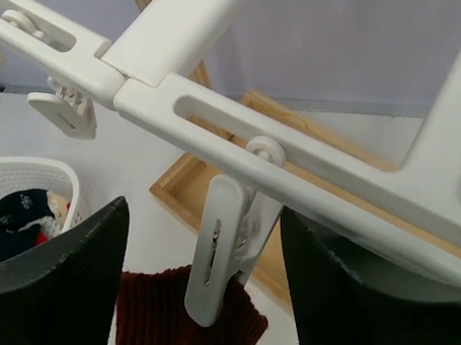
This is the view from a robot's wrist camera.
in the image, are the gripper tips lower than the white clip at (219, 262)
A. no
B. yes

A. no

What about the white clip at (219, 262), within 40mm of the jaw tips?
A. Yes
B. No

A. Yes

